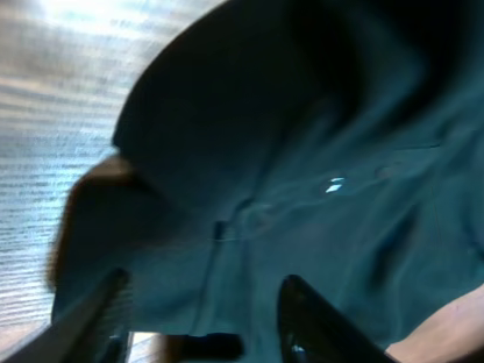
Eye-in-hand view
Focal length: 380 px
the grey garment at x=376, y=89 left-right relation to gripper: right
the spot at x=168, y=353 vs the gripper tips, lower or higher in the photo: lower
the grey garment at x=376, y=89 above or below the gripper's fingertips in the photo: above
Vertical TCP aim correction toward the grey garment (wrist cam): up
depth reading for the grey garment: 0.151 m
